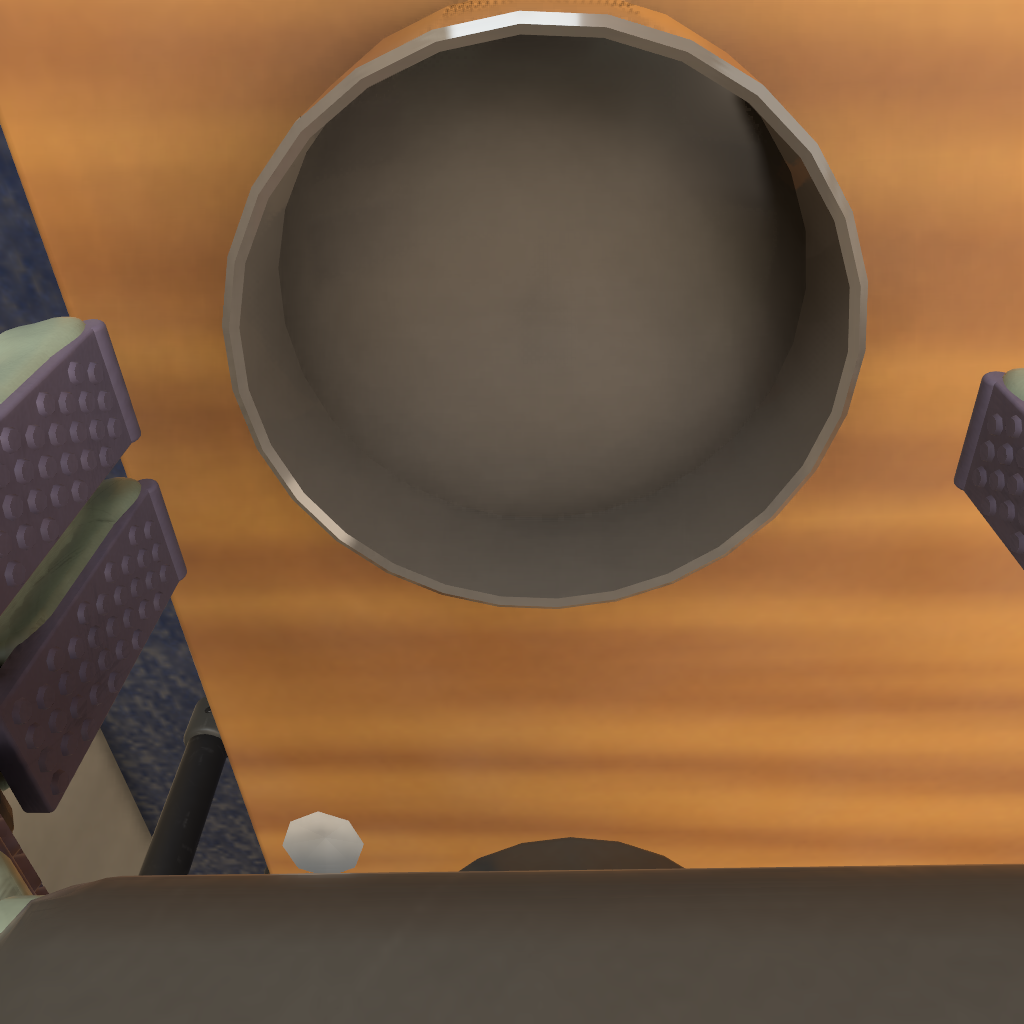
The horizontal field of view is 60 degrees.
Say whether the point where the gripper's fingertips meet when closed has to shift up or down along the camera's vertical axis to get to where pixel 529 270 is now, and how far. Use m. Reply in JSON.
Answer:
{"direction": "up", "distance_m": 0.031}

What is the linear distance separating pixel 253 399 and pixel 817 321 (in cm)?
9.2

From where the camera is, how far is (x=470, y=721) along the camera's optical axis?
0.729 ft

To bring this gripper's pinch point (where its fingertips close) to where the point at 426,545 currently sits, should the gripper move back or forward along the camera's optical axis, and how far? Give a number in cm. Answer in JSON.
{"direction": "forward", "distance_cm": 3.4}

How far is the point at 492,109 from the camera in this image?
13.8 centimetres

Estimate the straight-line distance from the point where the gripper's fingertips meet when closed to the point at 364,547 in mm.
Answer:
42

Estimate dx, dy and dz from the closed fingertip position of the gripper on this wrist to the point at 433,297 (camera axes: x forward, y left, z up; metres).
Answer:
(0.023, 0.019, 0.027)

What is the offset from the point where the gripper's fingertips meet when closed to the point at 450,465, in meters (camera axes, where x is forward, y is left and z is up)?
(0.043, 0.018, -0.001)

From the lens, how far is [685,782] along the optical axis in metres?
0.234

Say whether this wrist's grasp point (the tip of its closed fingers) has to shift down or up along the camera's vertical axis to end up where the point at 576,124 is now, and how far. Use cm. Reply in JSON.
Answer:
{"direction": "up", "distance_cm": 5.0}

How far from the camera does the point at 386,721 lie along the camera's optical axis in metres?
0.223

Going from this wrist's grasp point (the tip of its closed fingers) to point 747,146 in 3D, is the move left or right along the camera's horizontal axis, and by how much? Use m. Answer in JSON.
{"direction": "right", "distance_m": 0.031}

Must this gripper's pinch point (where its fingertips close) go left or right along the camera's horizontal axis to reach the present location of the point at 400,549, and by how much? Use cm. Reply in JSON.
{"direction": "left", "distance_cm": 2.6}

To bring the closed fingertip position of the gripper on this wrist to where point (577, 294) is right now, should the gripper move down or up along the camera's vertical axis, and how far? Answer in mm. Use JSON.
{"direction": "up", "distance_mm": 27}

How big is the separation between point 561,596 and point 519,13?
93 mm

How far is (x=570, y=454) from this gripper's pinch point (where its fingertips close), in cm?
4.1

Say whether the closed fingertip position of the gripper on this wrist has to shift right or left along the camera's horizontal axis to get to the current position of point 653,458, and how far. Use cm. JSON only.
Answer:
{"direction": "right", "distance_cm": 2.2}

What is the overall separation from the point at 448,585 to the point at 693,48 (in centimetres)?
9.3

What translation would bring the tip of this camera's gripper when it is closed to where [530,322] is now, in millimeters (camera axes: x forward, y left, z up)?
(25, 2, 23)

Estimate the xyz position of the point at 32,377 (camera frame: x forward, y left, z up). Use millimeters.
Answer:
(108, 58, 16)
